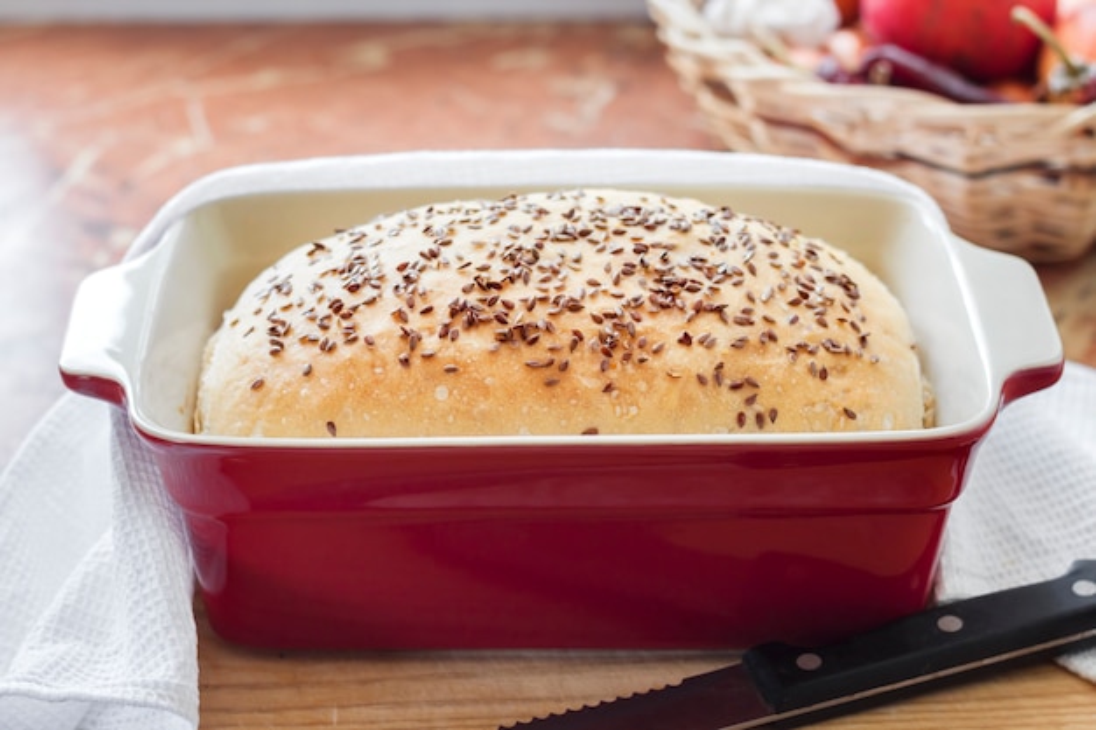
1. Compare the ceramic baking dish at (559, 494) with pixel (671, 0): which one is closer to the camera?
The ceramic baking dish at (559, 494)
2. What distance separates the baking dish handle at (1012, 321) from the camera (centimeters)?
Approximately 66.8 cm
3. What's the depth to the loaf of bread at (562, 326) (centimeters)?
Approximately 66.0 cm
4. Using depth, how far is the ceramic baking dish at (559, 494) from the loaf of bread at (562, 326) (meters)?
Approximately 0.066 m
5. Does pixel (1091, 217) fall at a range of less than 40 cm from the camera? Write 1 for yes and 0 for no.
0
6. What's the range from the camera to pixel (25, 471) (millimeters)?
Approximately 732 mm
